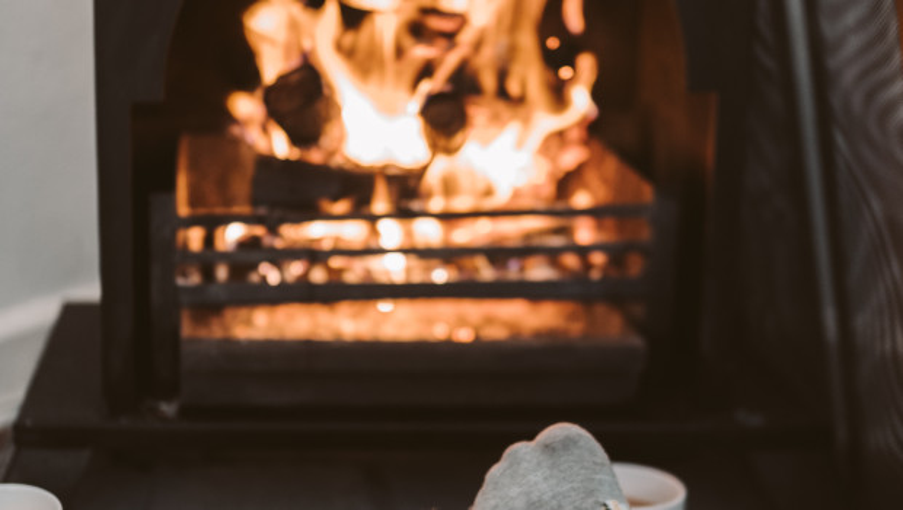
Relative to the camera, the burning log located at (321,185) sits at a depth of 162 cm.
A grasp on the firewood located at (299,105) requires a jaw opening of about 7 cm.
Physically, the horizontal metal bar located at (372,217) is about 41 cm in length.
